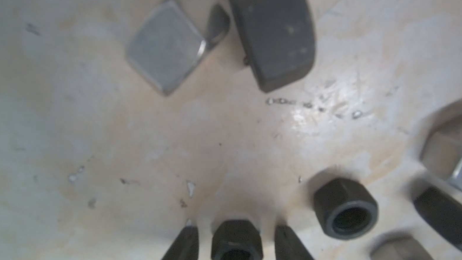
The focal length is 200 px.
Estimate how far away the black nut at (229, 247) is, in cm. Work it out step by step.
Physical size ≈ 2.1 cm
Opposite edges: (211, 247), (261, 247)
Apparent size = 261 − 211 = 50 px
Depth = focal length × physical size / apparent size = 200 × 2.1 / 50 = 8.4 cm
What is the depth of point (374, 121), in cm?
6.9
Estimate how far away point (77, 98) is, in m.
0.064
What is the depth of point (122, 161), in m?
0.074
